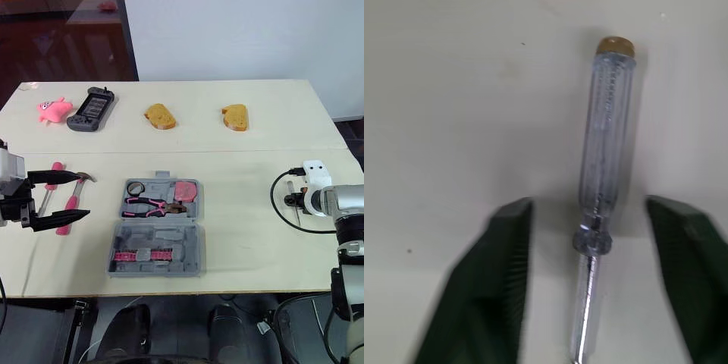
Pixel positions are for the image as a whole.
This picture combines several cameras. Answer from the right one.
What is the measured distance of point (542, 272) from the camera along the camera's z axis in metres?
0.102

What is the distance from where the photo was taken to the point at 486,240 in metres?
0.075

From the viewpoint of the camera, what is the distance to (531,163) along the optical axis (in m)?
0.102

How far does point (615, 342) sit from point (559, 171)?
0.061 metres

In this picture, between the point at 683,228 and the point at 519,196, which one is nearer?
the point at 683,228

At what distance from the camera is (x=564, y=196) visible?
0.100 metres

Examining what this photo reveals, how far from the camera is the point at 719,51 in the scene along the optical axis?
0.095m

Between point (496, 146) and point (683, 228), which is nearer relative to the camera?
point (683, 228)

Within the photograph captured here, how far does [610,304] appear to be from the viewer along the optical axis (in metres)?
0.098

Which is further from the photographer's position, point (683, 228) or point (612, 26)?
point (612, 26)

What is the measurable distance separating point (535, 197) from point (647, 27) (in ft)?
0.223

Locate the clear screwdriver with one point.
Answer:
(608,145)

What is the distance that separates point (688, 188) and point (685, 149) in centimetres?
1.3

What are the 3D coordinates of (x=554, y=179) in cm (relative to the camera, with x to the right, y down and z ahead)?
(0.3, -0.1, 10.1)

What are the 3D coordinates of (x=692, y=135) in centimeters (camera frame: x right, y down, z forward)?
(4.9, -1.5, 9.6)

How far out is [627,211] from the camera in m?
0.098

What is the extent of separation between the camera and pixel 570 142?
0.327 ft

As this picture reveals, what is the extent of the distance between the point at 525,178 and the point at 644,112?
4.5 centimetres
